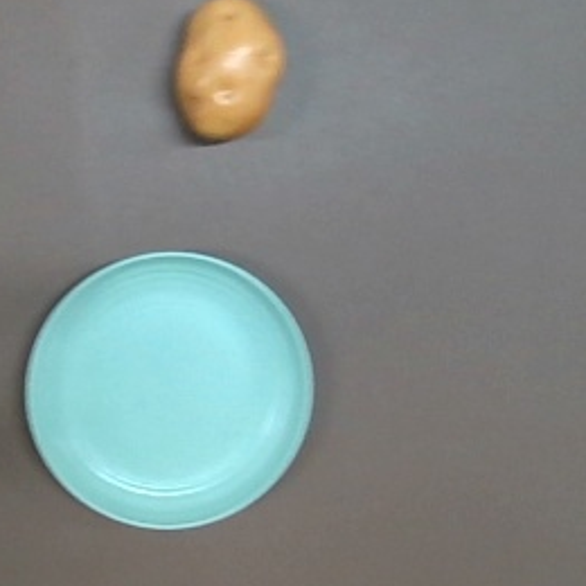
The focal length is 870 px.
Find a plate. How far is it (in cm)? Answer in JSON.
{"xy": [167, 379], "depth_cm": 62.0}
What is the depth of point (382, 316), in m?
0.632
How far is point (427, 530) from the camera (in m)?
0.661
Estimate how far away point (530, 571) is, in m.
0.673
